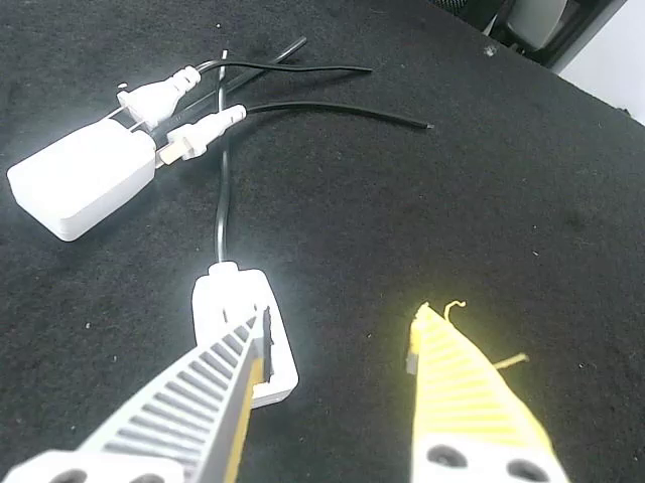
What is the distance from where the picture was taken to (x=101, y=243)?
0.19 m

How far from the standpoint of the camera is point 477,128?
0.31m

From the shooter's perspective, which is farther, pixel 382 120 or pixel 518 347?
pixel 382 120

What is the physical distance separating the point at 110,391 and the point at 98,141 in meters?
0.10

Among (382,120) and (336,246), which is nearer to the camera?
(336,246)

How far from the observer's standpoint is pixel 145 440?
3.08 inches

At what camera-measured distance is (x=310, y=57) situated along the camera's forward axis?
284 mm

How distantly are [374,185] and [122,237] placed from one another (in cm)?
13.2

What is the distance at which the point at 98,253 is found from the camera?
189mm

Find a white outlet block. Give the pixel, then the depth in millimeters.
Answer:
(80, 181), 179 millimeters

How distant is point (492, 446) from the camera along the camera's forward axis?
74 mm

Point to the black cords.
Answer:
(291, 106)

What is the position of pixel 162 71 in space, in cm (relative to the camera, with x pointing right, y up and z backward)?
(-7.9, 8.8, -24.6)

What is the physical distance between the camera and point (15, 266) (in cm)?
17.7

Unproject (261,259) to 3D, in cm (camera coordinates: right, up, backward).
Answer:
(-2.3, -1.1, -21.0)

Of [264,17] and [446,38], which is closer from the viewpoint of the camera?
[264,17]

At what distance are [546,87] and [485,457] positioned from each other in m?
0.36

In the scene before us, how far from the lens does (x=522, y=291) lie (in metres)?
0.25

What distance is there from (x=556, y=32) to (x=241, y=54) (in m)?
0.39
